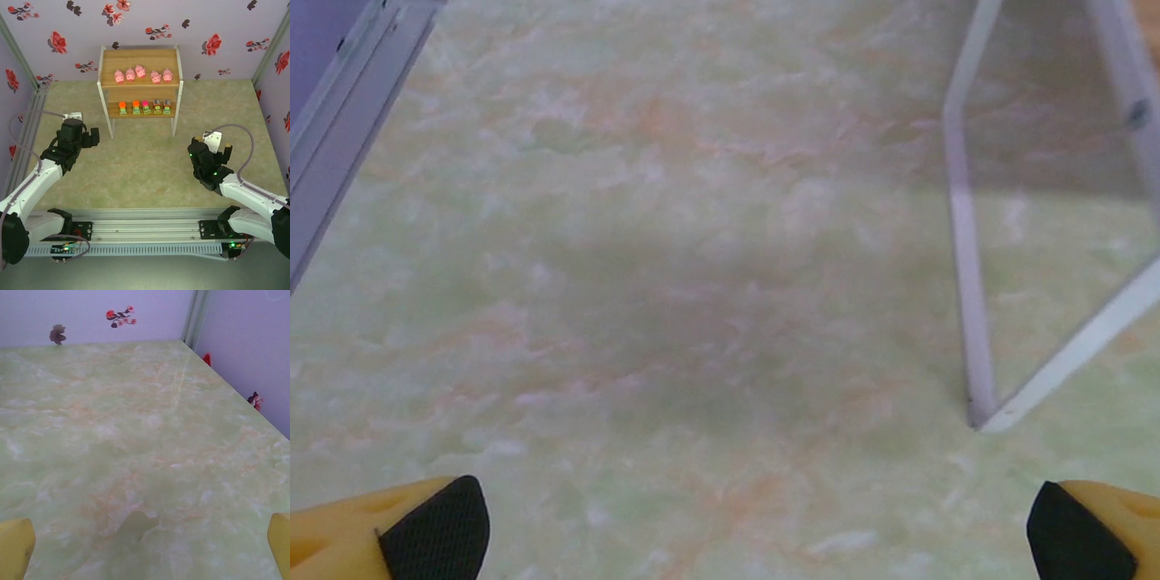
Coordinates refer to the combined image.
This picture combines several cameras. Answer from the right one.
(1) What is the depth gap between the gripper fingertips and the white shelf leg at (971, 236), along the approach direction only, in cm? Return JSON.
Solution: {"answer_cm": 22.2}
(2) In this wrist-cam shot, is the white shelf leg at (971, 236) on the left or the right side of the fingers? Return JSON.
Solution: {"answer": "right"}
